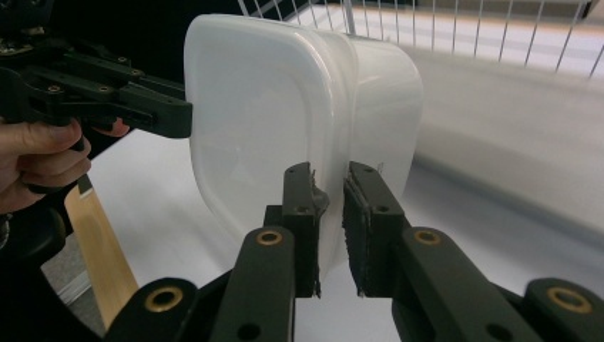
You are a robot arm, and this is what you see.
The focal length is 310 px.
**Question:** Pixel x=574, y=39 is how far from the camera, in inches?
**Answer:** 12.9

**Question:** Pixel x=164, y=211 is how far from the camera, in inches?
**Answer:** 13.9

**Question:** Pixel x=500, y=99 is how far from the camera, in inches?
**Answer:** 11.4

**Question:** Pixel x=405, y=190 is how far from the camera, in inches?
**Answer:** 10.8

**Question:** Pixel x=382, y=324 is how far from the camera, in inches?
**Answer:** 8.3

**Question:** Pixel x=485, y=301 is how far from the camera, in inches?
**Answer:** 2.0

